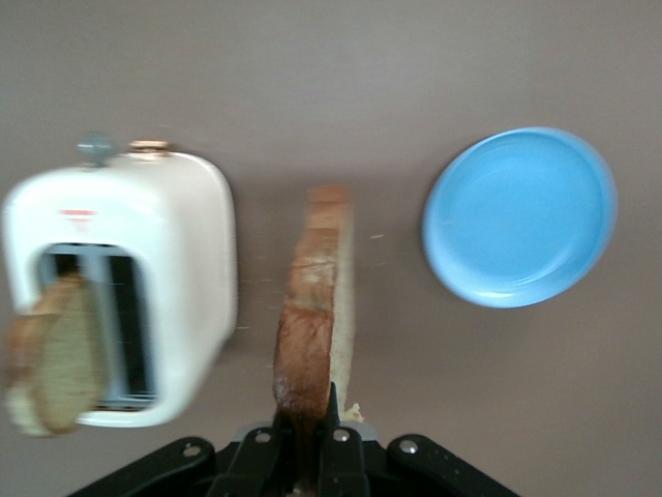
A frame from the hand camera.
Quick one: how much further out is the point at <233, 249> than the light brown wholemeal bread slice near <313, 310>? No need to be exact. around 33 cm
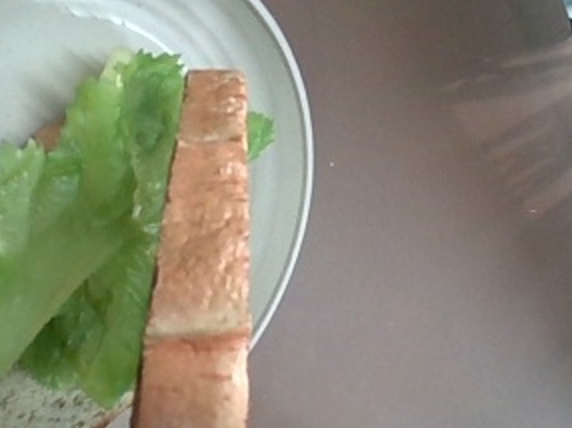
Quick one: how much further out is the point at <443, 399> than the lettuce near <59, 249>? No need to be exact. around 33 cm
